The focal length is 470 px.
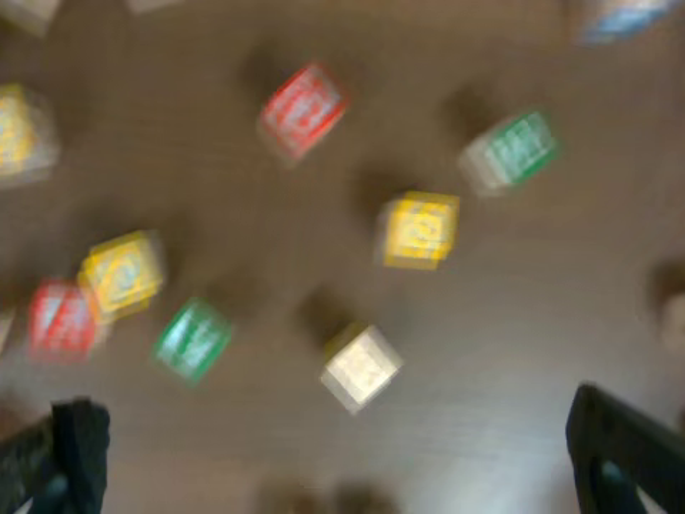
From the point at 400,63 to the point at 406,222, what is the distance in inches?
3.94

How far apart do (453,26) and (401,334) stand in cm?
19.1

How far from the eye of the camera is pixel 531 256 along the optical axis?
302 mm

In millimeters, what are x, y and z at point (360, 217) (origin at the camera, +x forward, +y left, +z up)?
(283, -11, 24)

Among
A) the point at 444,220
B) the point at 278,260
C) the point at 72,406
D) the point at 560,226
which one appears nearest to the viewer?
the point at 72,406

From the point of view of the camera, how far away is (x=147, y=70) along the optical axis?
0.258 metres

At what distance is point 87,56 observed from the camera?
252 millimetres

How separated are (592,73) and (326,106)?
0.180m

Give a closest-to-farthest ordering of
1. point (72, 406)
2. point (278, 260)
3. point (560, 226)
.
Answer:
point (72, 406) < point (278, 260) < point (560, 226)

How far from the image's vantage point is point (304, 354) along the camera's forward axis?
0.285 meters

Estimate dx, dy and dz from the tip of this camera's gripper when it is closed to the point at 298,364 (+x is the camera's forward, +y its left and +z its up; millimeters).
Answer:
(190, 22, -32)

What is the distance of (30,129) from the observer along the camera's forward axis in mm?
234

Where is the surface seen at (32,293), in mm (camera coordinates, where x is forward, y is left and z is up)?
(258, 179, -21)

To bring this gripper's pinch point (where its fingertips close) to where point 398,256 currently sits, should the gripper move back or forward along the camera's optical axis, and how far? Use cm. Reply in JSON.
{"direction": "forward", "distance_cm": 16.5}

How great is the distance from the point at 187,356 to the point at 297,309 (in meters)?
0.070

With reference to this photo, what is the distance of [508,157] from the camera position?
10.29 inches

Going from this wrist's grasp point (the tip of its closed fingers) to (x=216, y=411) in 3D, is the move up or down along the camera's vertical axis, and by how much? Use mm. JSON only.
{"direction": "down", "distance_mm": 61}

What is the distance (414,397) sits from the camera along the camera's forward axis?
0.297 meters

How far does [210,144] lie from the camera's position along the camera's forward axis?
0.874ft

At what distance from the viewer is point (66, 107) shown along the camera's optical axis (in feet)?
0.829

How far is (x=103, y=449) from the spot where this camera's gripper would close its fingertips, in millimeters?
44

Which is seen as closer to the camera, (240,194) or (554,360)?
(240,194)

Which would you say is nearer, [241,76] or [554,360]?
[241,76]

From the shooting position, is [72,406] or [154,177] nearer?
[72,406]

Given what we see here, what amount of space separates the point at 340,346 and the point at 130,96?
0.185 meters

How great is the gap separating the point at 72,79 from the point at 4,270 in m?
0.115

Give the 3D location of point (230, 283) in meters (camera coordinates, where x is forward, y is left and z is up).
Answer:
(0.274, 0.067, -0.016)
